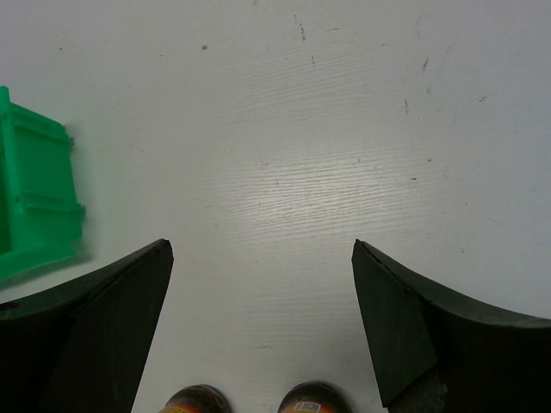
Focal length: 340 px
**How far ahead of your fingertips is the green tray @ (x=40, y=211), counting only the way the gripper faces?**
12.9 cm.

**Is the green tray @ (x=40, y=211) sitting left or right of the fingertips?**
Left.

**Could you estimate how far the dark brown bottle @ (x=311, y=396) is from the camera?**
27.1 cm.

**Could you work out how far sideways the hand has to go to line up with the dark brown bottle @ (x=311, y=396)?**
Right: 3.5 cm.

